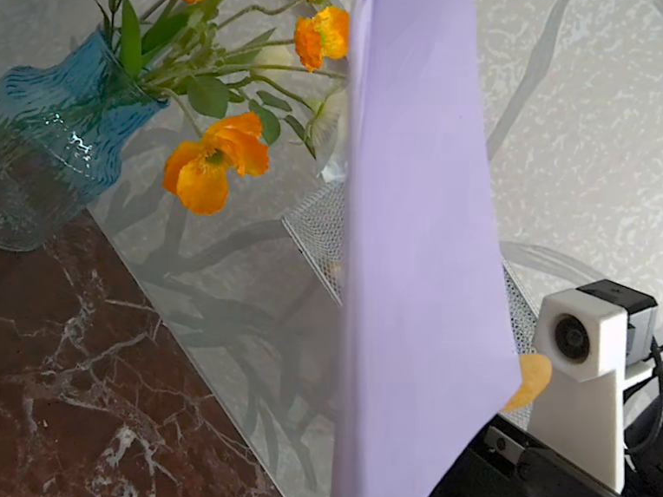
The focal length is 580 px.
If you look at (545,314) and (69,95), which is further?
(69,95)

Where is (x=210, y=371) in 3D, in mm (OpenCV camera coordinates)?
(-168, 162, 820)

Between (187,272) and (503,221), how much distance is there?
42.6 centimetres

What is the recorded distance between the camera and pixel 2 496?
1.366 ft

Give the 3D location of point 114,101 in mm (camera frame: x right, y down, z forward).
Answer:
(-191, -121, 527)

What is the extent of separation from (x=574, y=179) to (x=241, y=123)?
0.487 metres

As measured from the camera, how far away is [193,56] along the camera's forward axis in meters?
0.482

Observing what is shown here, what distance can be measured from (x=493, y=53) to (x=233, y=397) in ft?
1.797

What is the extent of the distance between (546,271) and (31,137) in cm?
58.8

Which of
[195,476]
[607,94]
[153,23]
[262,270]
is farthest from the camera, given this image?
[262,270]

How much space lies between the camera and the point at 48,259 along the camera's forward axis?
60.4cm

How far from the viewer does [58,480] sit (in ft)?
1.515

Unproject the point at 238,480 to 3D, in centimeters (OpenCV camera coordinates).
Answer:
(-10.6, 24.9, 66.9)

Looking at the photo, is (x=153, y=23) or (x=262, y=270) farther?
(x=262, y=270)

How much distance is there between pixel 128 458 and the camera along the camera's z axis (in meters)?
0.538

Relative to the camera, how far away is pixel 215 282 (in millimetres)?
804

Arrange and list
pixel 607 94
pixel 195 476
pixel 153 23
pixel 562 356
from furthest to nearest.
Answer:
pixel 607 94, pixel 195 476, pixel 153 23, pixel 562 356

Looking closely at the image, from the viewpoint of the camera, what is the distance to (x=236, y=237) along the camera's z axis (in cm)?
79.3

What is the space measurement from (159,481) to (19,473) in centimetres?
14.7

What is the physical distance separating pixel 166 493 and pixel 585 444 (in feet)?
1.395

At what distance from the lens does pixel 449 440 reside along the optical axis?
10.1 cm

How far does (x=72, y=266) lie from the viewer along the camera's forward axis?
24.95 inches
